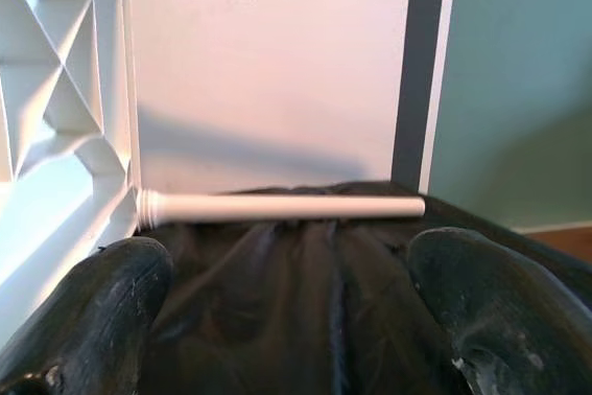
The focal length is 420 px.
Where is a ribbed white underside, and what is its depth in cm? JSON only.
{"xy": [39, 80], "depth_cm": 24.5}
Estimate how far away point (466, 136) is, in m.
0.889
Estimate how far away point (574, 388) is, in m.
0.057
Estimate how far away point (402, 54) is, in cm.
78.0
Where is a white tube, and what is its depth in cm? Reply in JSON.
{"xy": [280, 208], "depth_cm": 50.2}
